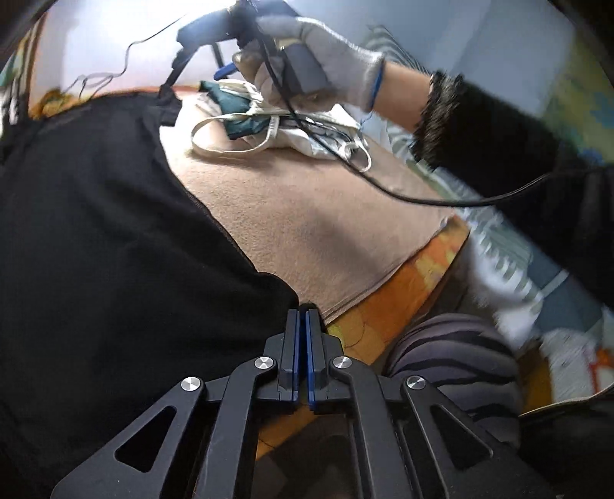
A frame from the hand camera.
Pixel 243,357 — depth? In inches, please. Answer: 4.3 inches.
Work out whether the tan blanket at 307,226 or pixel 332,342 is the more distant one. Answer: The tan blanket at 307,226.
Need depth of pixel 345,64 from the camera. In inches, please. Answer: 4.9 inches.
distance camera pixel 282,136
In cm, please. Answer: 25.2 centimeters.
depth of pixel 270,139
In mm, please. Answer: 233 millimeters.
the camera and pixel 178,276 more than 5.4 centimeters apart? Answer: Yes.
